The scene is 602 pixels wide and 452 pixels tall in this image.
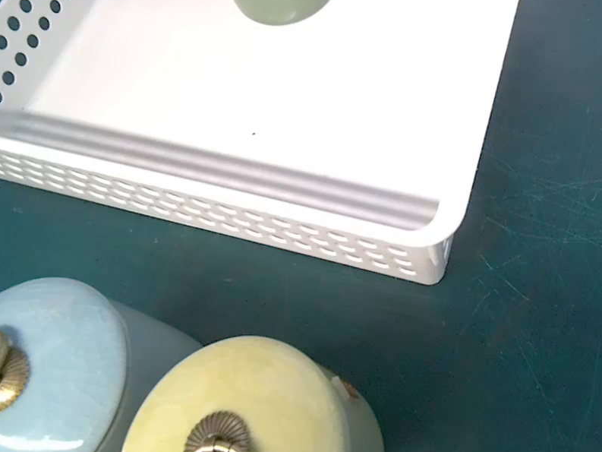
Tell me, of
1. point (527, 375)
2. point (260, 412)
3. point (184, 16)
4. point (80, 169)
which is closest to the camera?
point (260, 412)

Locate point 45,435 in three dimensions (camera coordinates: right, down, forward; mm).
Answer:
(-89, 72, 212)

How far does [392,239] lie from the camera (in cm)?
21.6

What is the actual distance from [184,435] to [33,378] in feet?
0.217

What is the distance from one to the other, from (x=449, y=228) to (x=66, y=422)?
16.1 cm

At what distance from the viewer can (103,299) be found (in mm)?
232

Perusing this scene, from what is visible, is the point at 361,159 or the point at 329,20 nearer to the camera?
the point at 361,159

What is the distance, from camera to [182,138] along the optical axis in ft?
1.213

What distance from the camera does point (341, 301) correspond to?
11.44 inches

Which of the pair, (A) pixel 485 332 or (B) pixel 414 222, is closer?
(A) pixel 485 332

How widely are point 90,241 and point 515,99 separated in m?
0.280

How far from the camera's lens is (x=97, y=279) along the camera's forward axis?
344 millimetres

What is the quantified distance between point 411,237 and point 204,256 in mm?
155

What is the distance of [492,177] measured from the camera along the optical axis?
0.291 metres

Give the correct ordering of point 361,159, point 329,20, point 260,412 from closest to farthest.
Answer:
point 260,412
point 361,159
point 329,20

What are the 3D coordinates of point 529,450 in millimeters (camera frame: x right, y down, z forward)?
(112, 103, 228)

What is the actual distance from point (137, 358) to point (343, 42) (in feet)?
0.786

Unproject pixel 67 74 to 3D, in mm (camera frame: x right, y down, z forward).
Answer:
(-160, -100, 423)

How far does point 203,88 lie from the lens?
38.3 cm

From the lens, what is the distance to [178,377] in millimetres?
204

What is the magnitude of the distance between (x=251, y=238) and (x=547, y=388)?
0.601 ft

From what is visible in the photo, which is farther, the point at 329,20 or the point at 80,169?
the point at 329,20

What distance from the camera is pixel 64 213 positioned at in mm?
372
